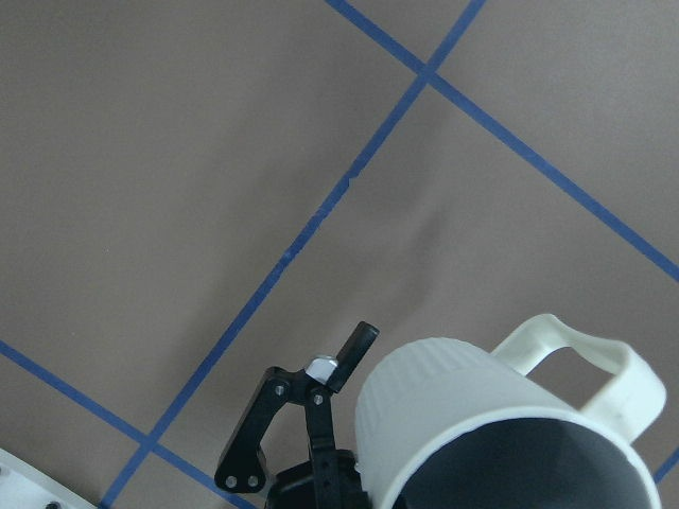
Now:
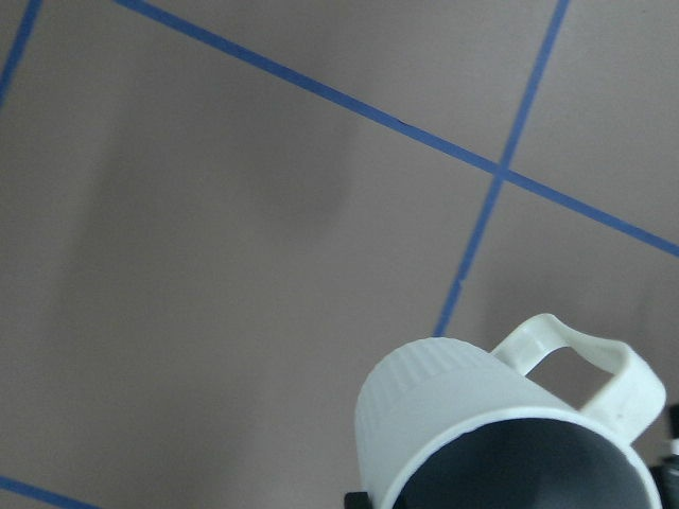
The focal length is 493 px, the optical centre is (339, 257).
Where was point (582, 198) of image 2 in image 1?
[507, 125]
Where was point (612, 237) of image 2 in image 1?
[529, 176]
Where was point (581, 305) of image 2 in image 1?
[475, 240]
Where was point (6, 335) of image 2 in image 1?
out of view
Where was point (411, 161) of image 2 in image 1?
[327, 35]
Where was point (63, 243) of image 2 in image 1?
out of view
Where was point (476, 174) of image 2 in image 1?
[396, 67]
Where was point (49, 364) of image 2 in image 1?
out of view
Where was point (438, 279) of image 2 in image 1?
[327, 170]
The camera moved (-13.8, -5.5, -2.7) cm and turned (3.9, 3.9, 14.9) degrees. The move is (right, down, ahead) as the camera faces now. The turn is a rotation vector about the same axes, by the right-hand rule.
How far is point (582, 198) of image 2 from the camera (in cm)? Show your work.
In image 1: (507, 125)
Lens distortion: small
Without the rotation = (507, 125) rotated by (-3.9, -3.9, -14.9) degrees = (434, 129)
Disparity in x = 434 − 582 = -148 px
Pixels from centre = 434 − 339 = 95 px
Depth = (focal length × move right − pixels from centre × move ahead) ÷ disparity = (493 × (-13.8) − 95 × (-2.7)) ÷ (-148) = (-6803.4 − (-256.5)) ÷ (-148) = -6546.9 ÷ (-148) = 44.2 cm
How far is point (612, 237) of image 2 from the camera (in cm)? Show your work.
In image 1: (529, 176)
Lens distortion: small
Without the rotation = (529, 176) rotated by (-3.9, -3.9, -14.9) degrees = (468, 171)
Disparity in x = 468 − 612 = -144 px
Pixels from centre = 468 − 339 = 129 px
Depth = (focal length × move right − pixels from centre × move ahead) ÷ disparity = (493 × (-13.8) − 129 × (-2.7)) ÷ (-144) = (-6803.4 − (-348.3)) ÷ (-144) = -6455.1 ÷ (-144) = 44.8 cm
